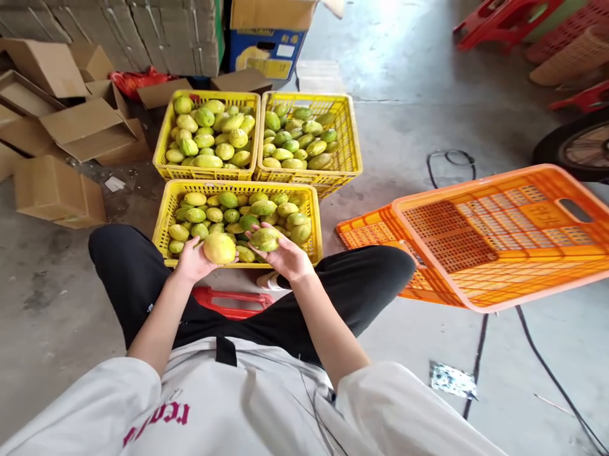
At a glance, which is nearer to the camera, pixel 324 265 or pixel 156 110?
pixel 324 265

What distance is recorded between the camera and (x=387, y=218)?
0.73 meters

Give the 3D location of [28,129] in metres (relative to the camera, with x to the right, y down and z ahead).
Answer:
(-1.154, -0.586, 0.484)

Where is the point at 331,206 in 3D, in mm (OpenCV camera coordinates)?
(104, -125, 993)

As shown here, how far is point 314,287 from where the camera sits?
0.39 meters

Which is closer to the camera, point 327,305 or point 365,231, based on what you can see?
point 327,305

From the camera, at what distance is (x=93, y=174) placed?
647 mm

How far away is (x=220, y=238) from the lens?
1.118 ft

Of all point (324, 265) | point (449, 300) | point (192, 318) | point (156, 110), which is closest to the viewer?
point (192, 318)

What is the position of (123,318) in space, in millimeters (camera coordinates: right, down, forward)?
(-320, 226, 271)

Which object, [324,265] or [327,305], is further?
[324,265]

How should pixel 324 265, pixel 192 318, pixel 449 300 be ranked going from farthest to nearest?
pixel 449 300 > pixel 324 265 > pixel 192 318

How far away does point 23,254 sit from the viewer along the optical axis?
0.47 meters

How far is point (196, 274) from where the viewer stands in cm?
32.5

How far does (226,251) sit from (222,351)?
8.00 inches

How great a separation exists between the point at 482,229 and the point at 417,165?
47.4cm

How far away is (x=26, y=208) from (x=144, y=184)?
17.33 inches

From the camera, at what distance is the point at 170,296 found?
11.27 inches

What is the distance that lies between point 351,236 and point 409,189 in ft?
1.61

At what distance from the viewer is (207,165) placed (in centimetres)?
58.6

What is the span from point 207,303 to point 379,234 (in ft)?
2.07

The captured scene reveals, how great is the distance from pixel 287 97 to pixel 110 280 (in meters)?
1.02

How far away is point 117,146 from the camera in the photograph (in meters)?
0.61
